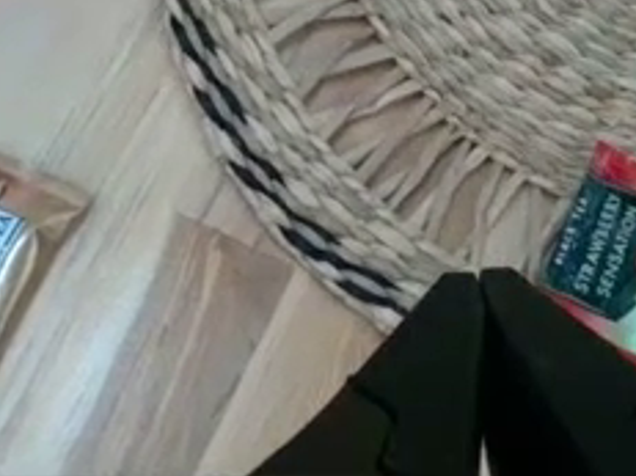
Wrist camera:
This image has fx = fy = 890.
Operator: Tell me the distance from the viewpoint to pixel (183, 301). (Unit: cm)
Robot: 26.8 centimeters
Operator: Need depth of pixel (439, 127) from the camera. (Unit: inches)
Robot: 11.2 inches
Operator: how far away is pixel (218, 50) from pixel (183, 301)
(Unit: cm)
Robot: 8.1 centimeters
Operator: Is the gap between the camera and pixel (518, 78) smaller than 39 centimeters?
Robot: yep
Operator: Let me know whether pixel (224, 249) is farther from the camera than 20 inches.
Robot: nope
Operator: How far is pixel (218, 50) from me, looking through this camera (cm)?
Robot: 28.8 centimeters
